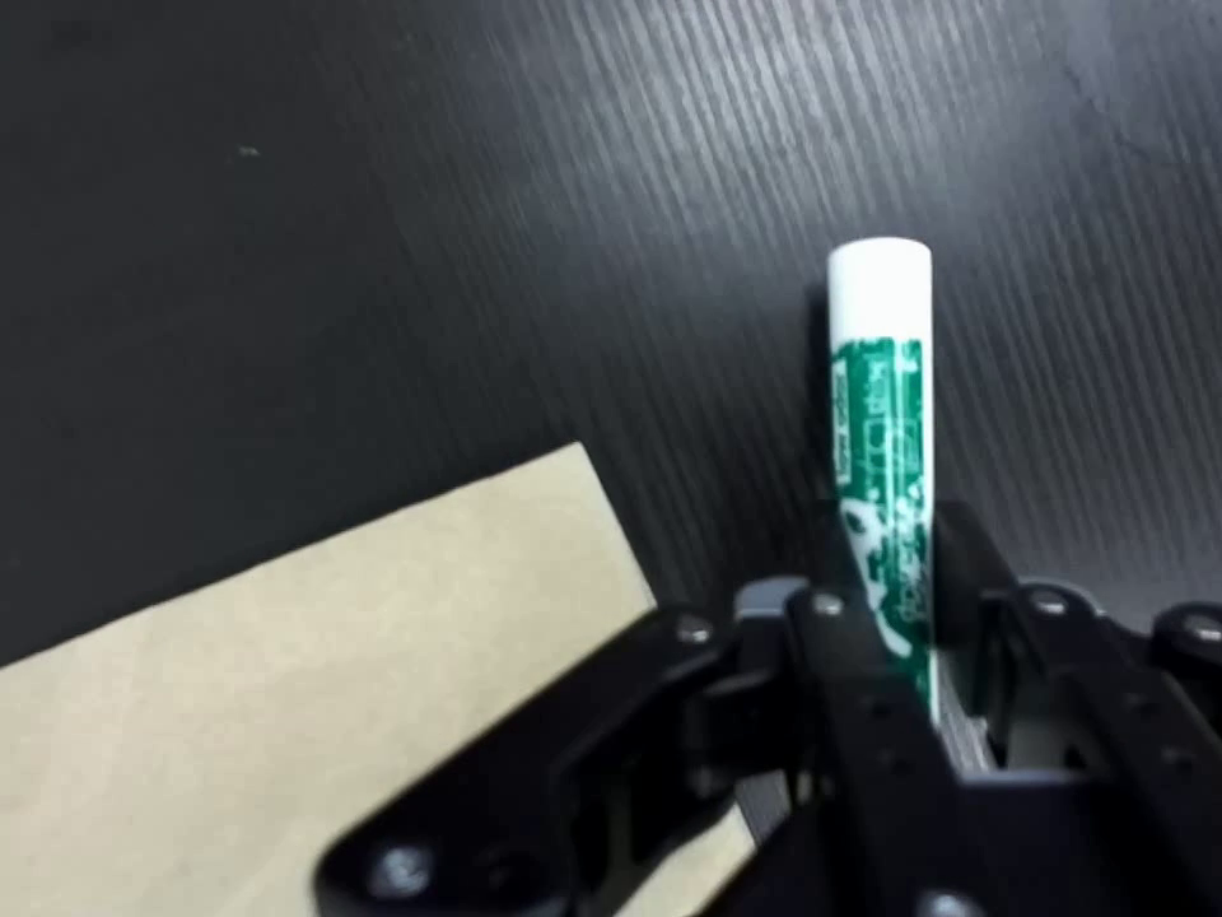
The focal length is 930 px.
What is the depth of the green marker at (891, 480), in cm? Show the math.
True size ≈ 1.7 cm
Opposite edges: (834, 482), (934, 480)
Size in the image = sqrt((934 - 834)^2 + (482 - 480)^2) = 100 px
Depth = focal length * true size / size in the image = 930 * 1.7 / 100 = 15.8 cm
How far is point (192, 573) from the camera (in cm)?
19.4
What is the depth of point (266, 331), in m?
0.187
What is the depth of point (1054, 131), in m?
0.183
